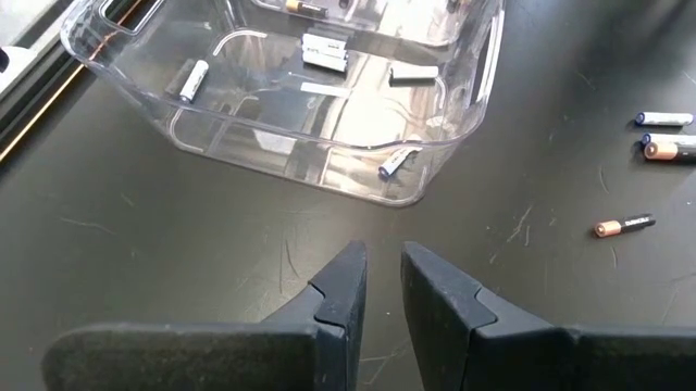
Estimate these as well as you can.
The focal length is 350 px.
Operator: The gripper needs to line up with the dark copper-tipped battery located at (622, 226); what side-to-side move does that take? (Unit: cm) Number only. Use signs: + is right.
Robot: +18.9
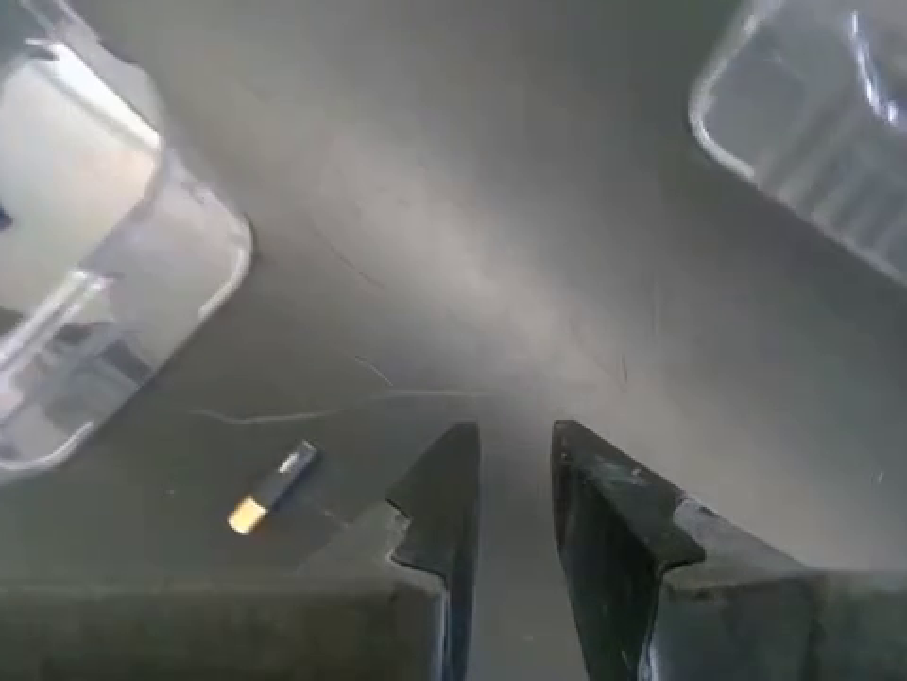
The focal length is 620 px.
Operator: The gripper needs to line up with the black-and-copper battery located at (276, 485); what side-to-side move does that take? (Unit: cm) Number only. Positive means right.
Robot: -8.3
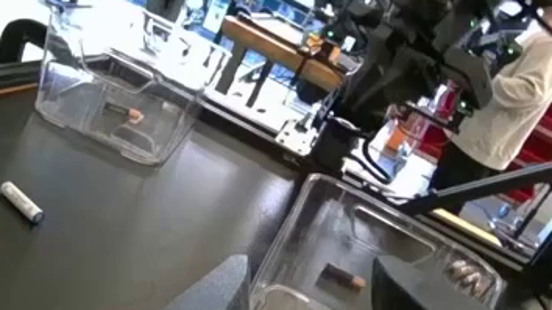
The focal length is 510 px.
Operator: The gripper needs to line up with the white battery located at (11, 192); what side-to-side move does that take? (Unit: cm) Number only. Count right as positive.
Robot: -19.7
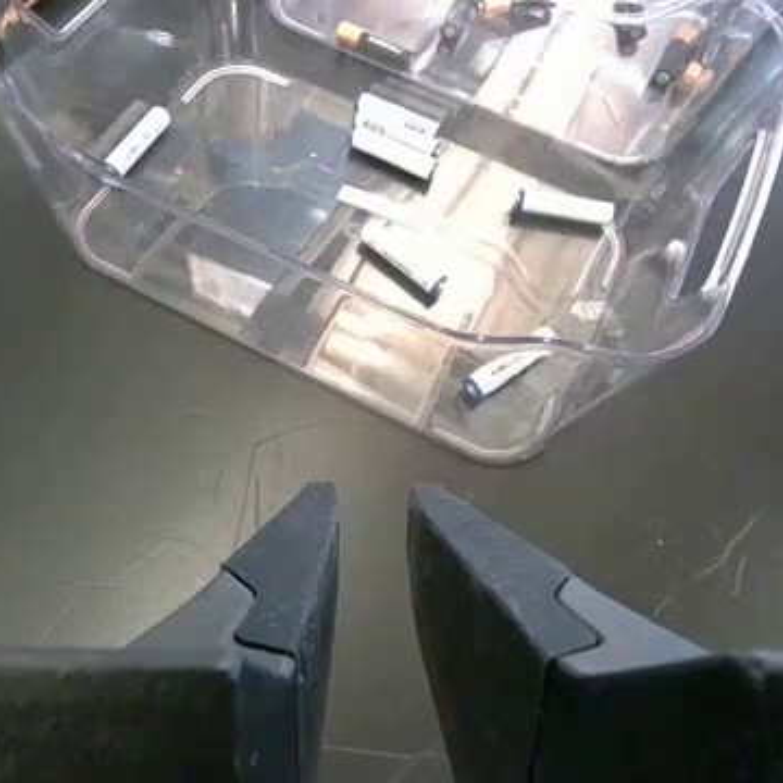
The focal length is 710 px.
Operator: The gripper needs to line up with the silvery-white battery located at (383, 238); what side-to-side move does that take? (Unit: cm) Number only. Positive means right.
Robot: +2.3
